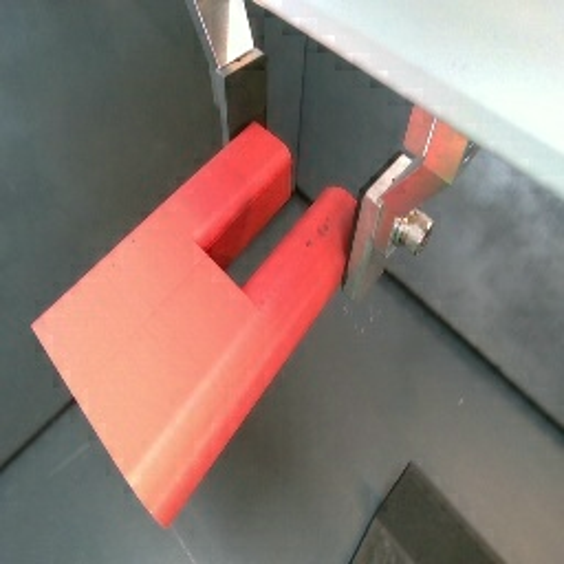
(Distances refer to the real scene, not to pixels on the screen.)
Straight-line distance, the spot at column 459, row 320 to the spot at column 89, row 263: 316 mm.
The range from the camera to the spot at column 135, row 131 is 279 mm.
From the spot at column 135, row 131 to the spot at column 102, row 316 it is 201 mm.
The spot at column 109, row 468 lies at a distance from the spot at column 298, row 93 of about 321 mm.
